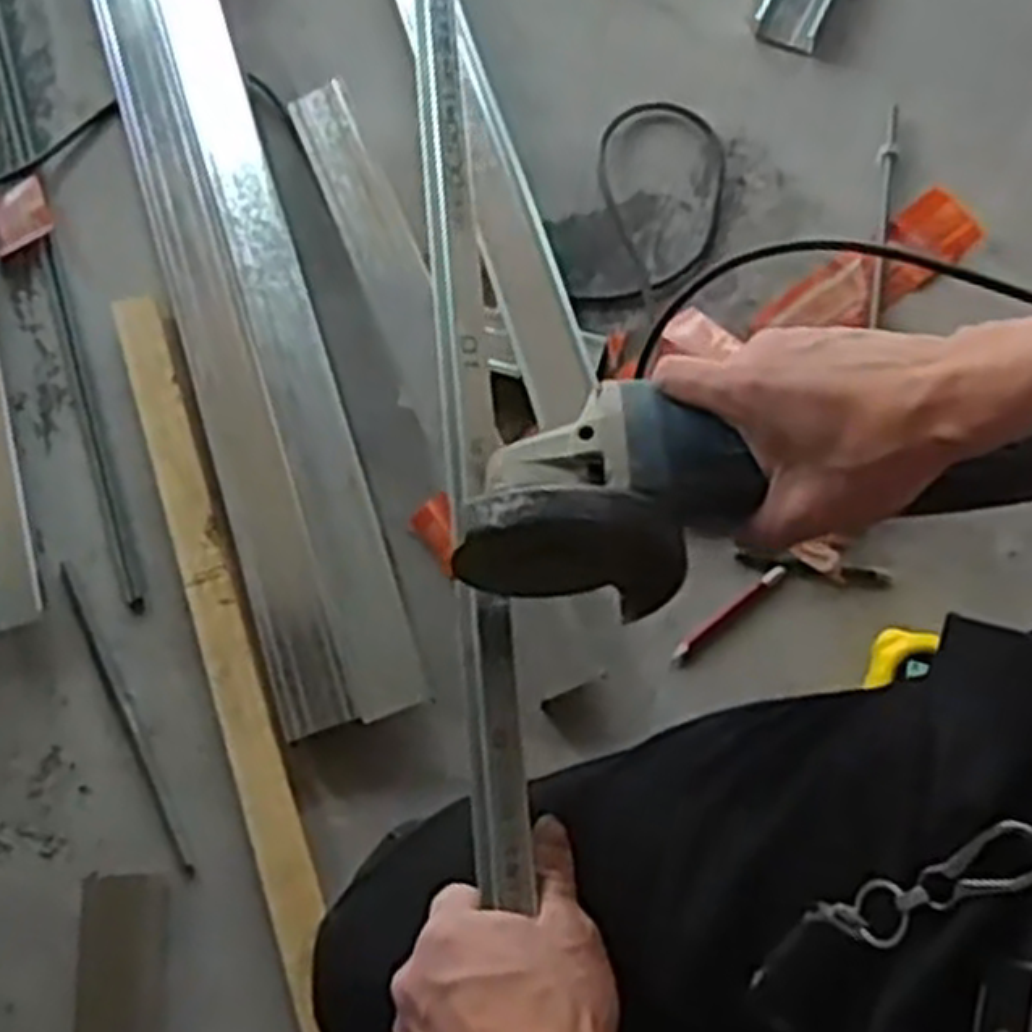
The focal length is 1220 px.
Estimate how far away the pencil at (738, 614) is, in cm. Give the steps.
Opposite edges: (672, 666), (790, 561)
Physical size parallel to the image plane ≈ 10.4 cm
Apparent size = √((790 − 672)² + (666 − 561)²) = 158 px
Depth = focal length × physical size ÷ apparent size = 1220 × 10.4 ÷ 158 = 80.3 cm
